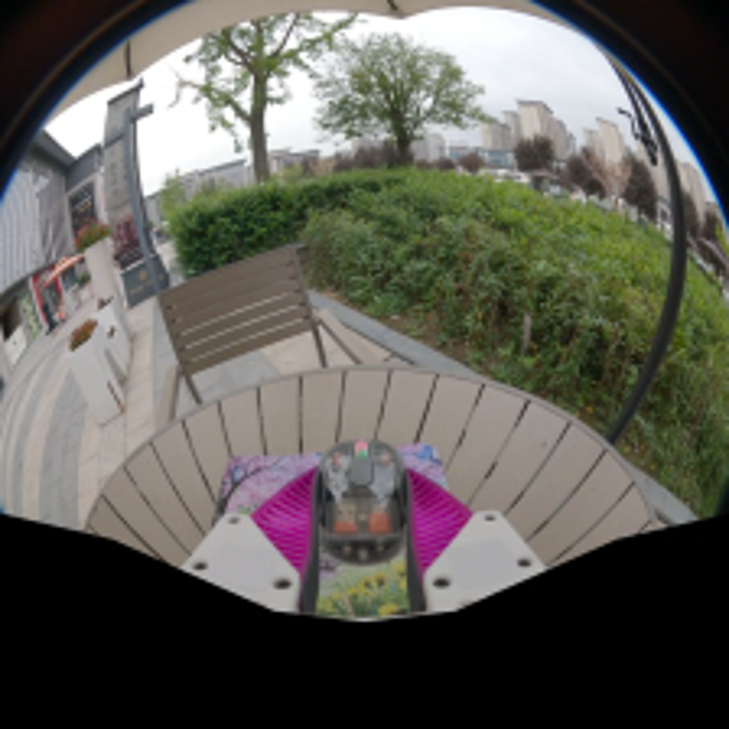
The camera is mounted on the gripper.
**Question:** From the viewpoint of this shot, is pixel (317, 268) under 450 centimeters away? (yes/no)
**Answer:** Yes.

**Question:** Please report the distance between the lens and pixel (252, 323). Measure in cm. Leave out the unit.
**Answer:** 88

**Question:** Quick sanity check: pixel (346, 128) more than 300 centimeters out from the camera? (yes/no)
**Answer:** Yes.

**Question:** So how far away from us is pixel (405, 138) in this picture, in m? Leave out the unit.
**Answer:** 4.62

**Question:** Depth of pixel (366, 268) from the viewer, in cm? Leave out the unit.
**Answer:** 227

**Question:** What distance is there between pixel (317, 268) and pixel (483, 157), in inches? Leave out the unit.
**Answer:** 161

